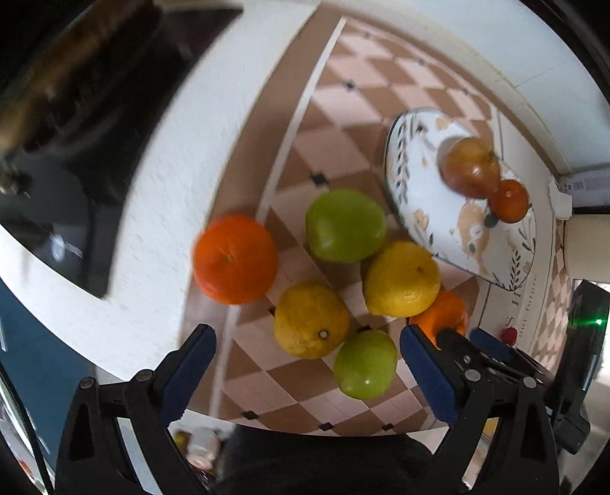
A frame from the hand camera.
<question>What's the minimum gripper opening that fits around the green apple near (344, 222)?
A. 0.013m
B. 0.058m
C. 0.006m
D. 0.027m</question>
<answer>B.</answer>
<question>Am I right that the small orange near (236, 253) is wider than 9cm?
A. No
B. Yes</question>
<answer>A.</answer>
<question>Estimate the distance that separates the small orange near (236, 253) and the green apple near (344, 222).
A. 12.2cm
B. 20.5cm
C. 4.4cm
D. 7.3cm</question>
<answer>D.</answer>
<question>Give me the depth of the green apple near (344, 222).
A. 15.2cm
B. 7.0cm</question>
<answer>A.</answer>
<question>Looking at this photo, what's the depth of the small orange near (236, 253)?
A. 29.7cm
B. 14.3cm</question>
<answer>B.</answer>
